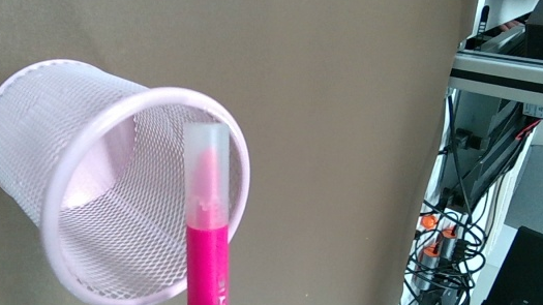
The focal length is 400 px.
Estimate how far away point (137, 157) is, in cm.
24.0
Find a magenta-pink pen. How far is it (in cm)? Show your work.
Position in the image: (206, 141)
Edges: (187, 286), (228, 286)
Span in pixels = 228 - 187 = 41 px
Actual span ≈ 1.4 cm
Depth = focal length · actual span / span in pixels = 400 · 1.4 / 41 = 13.7 cm
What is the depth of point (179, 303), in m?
0.332
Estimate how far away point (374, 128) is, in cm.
44.6
